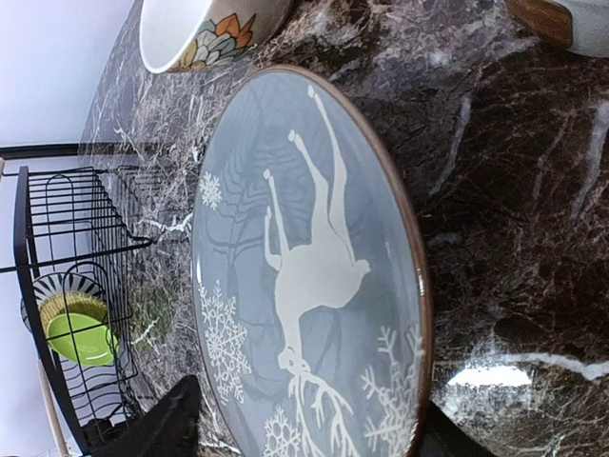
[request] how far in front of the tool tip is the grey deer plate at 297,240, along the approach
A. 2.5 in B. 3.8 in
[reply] A
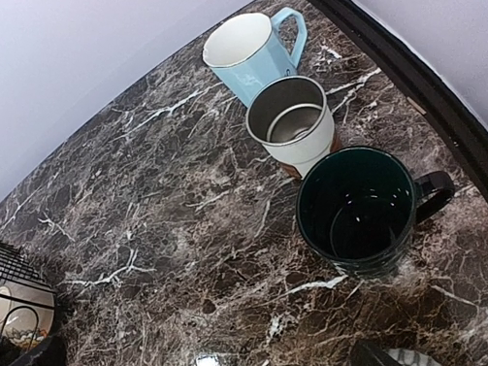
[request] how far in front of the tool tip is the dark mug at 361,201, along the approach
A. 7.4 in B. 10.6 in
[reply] A
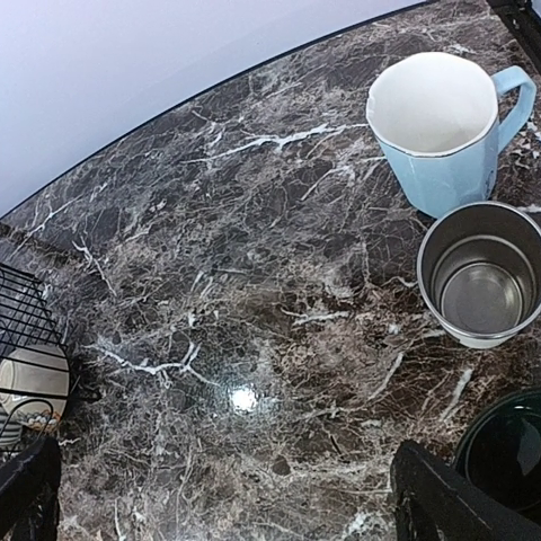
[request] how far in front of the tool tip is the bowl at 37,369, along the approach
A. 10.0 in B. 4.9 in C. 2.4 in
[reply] A
